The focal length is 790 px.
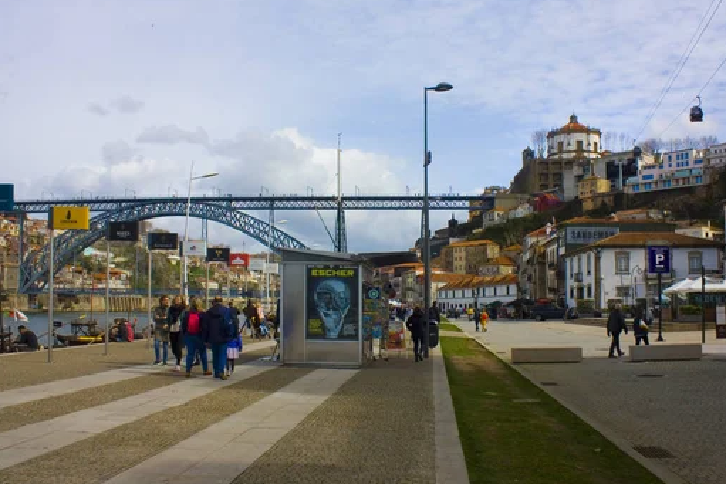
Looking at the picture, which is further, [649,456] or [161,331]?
[161,331]

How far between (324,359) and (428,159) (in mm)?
8970

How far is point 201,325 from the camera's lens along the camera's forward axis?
1595 centimetres

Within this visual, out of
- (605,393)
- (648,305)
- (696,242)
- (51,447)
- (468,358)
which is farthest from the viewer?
(696,242)

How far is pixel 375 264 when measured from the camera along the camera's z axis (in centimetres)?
2167

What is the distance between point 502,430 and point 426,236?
14.1 meters

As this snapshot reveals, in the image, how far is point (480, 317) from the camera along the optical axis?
1867 inches

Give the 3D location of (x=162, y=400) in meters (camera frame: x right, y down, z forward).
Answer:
(-3.14, 2.49, 12.47)

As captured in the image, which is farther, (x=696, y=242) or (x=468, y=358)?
(x=696, y=242)

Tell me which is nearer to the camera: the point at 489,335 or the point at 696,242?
the point at 489,335

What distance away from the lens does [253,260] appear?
49227 millimetres

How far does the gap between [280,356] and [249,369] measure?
141cm

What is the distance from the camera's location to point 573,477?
7.59 m

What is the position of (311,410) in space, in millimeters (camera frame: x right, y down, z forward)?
(-755, 2501, 11733)

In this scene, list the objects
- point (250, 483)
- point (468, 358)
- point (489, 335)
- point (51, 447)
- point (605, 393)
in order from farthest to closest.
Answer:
1. point (489, 335)
2. point (468, 358)
3. point (605, 393)
4. point (51, 447)
5. point (250, 483)

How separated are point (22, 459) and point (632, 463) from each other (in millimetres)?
6186

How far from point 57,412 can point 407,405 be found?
517 cm

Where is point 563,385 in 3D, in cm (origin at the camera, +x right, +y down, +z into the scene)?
(420, 301, 1652)

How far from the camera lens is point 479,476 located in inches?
296

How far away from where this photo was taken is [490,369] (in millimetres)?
20610

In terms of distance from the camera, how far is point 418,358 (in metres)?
22.0

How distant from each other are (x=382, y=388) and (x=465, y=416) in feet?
11.6

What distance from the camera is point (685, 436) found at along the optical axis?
399 inches
